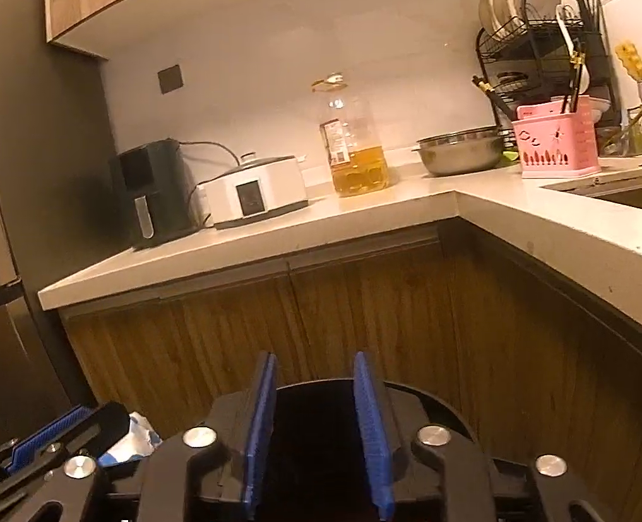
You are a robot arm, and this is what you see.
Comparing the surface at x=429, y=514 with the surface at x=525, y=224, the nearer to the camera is the surface at x=429, y=514.
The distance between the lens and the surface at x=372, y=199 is 0.811 m.
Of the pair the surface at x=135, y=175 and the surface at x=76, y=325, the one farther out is the surface at x=135, y=175.
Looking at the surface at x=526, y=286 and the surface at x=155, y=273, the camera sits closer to the surface at x=526, y=286.
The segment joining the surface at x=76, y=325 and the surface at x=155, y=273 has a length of 0.301 m.
